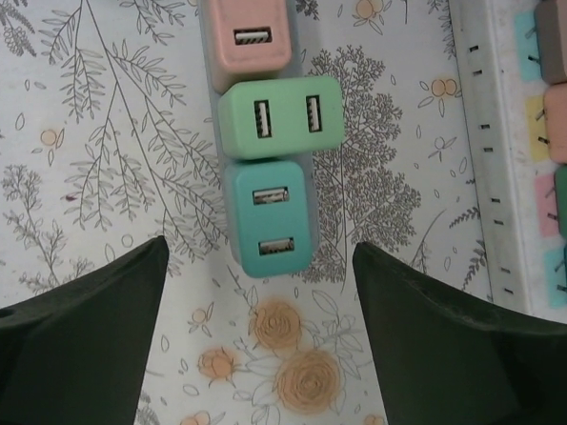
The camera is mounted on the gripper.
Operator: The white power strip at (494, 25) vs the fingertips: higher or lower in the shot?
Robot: higher
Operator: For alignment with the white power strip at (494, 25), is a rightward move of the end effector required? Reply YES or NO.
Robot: YES
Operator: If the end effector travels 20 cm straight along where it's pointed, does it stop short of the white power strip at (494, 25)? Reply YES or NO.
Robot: NO
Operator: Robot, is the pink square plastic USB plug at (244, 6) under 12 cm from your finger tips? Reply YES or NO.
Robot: YES
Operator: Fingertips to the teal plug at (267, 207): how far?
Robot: 0.026 m
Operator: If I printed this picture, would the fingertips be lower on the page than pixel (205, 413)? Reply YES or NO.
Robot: NO
